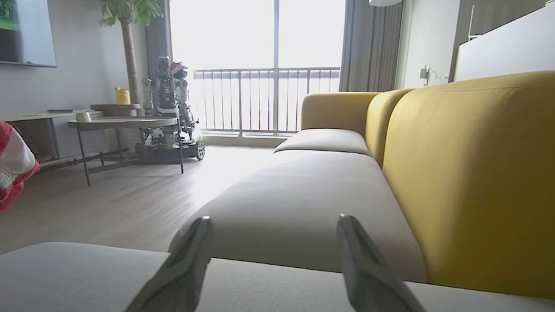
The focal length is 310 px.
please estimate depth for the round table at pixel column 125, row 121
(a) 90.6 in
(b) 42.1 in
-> (a)
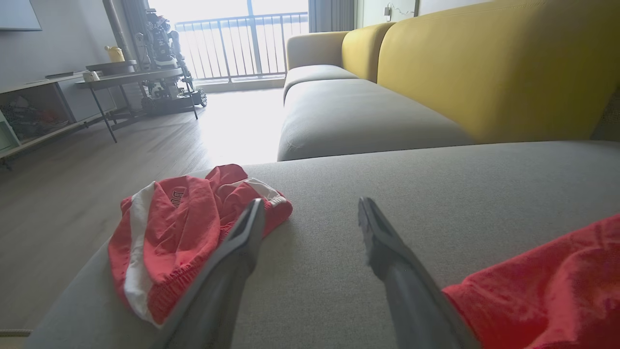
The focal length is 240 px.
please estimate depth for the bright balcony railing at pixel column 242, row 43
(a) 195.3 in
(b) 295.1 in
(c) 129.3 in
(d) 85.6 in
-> (c)
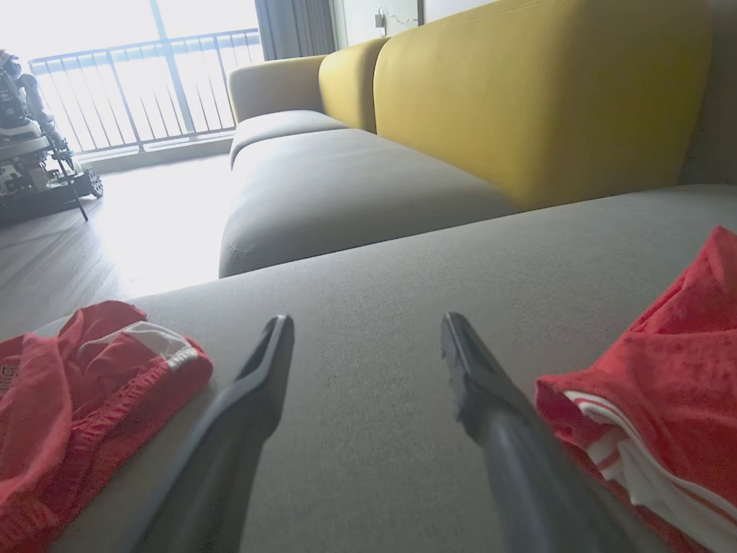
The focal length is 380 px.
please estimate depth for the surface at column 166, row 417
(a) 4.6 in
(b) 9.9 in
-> (b)
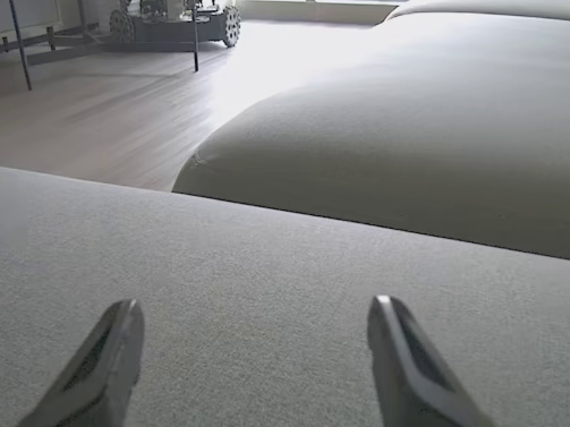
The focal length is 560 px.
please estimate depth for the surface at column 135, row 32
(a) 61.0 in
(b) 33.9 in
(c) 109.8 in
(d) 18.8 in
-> (c)
